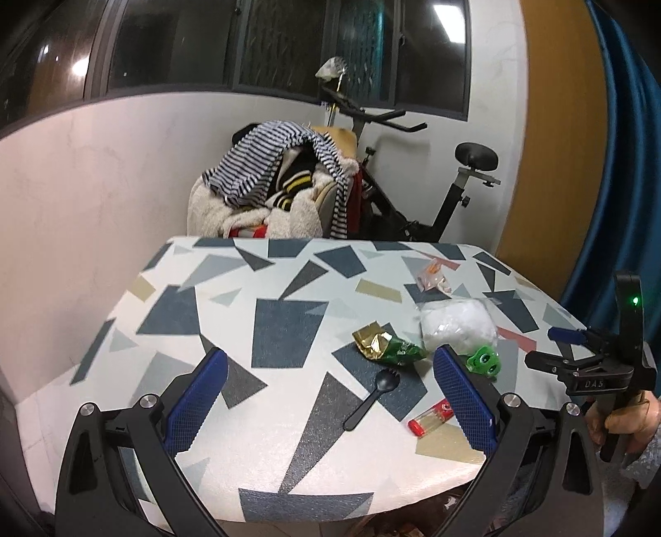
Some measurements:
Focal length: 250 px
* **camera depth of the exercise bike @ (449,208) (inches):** 40.0
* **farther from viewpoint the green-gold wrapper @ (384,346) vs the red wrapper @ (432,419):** green-gold wrapper
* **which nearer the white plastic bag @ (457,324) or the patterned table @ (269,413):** patterned table
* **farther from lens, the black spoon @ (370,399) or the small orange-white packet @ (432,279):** small orange-white packet
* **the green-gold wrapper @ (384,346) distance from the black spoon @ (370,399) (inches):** 2.9
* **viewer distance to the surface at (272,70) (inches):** 47.7
